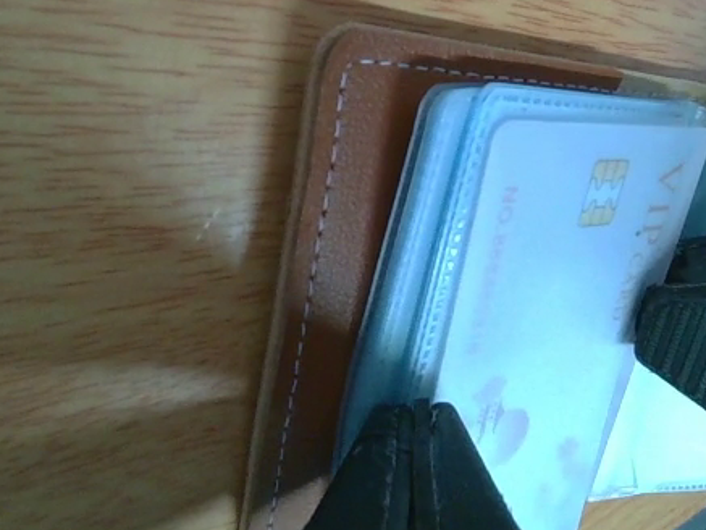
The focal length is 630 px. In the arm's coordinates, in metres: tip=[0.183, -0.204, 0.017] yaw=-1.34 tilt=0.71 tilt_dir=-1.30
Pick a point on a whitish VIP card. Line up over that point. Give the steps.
Whitish VIP card: at (580, 210)
Spot straight below the gripper: (374, 403)
Offset right in the picture ≈ 0.032 m
Offset up in the picture ≈ 0.030 m
Picture right, in the arm's axes = (cos(yaw), sin(yaw)) = (cos(-1.34), sin(-1.34)) = (0.229, -0.973)
Picture up, in the arm's axes = (-sin(yaw), cos(yaw)) = (0.973, 0.229)
Move = offset right × picture right + offset up × picture up = 0.032 × (0.229, -0.973) + 0.030 × (0.973, 0.229) = (0.037, -0.024) m
New position = tip + move = (0.183, -0.204) + (0.037, -0.024) = (0.220, -0.228) m
Distance to move = √(0.037² + (-0.024)²) = 0.044 m
Lined up before moving (within 0.02 m)? 0.044 ≥ 0.02, so no
